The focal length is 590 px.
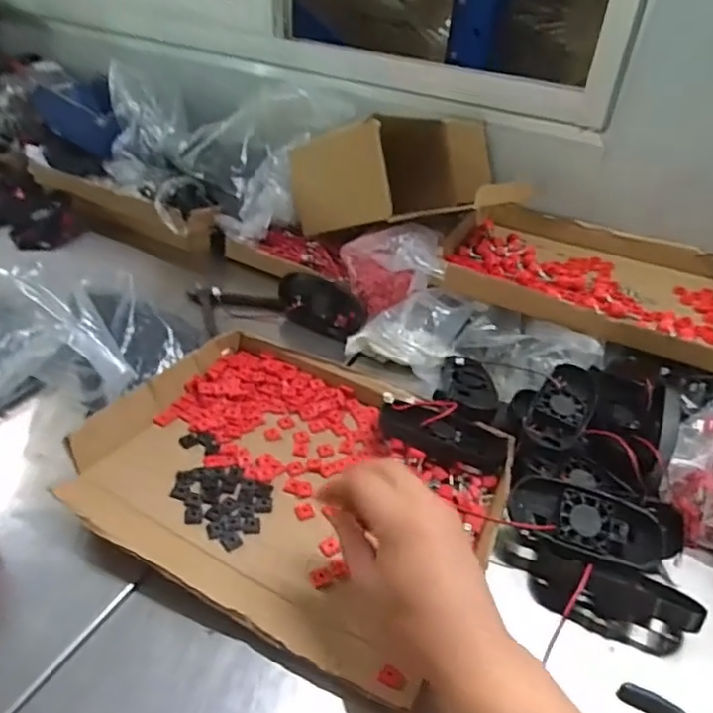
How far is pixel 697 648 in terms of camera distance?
43.5cm

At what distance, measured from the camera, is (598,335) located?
23.64 inches

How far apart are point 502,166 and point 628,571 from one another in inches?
21.71

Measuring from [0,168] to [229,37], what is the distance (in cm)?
59.4

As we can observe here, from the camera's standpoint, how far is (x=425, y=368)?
642mm

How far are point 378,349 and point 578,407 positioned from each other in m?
0.215

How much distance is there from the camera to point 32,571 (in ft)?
1.413

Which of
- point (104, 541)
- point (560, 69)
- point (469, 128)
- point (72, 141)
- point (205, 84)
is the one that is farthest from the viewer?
point (560, 69)

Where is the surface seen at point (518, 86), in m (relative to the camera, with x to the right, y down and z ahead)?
(0.207, -0.344, 0.755)

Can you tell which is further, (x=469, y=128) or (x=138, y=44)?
(x=138, y=44)

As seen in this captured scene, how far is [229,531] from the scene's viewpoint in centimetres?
46.1

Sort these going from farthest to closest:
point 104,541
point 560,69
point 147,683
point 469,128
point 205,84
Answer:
point 560,69
point 205,84
point 469,128
point 104,541
point 147,683

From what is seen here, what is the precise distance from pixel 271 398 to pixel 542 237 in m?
0.443

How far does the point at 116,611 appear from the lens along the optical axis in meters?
0.413

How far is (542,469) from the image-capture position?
0.510m

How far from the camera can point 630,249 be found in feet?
2.532

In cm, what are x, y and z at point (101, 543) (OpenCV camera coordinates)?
(-18.9, 13.8, 43.8)

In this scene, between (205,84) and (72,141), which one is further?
(205,84)

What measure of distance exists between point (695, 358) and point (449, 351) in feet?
0.786

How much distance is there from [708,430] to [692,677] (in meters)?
0.199

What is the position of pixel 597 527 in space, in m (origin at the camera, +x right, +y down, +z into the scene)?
(0.185, 0.131, 0.455)

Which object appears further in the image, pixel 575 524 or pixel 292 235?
pixel 292 235

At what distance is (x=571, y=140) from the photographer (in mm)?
751
